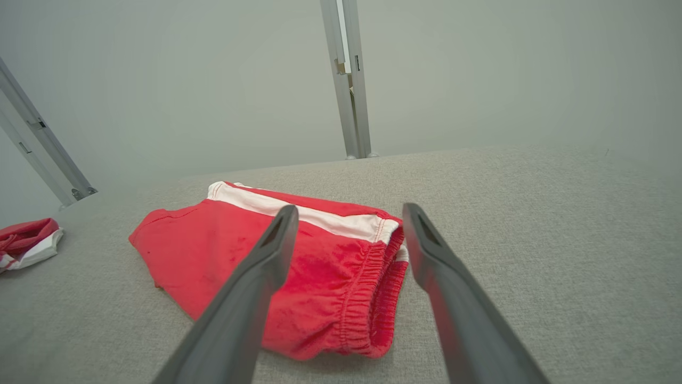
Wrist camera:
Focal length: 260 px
[INFO] the spot at (626, 261) depth (from camera) (inches): 8.4
[INFO] the spot at (595, 72) depth (from camera) (inches): 23.0
[INFO] the spot at (388, 63) depth (from camera) (inches): 25.2
[INFO] the spot at (360, 174) depth (from camera) (inches): 16.2
[INFO] the spot at (394, 209) depth (from camera) (inches): 12.5
[INFO] the spot at (395, 287) depth (from camera) (inches): 8.6
[INFO] depth to the spot at (330, 278) (inches): 8.2
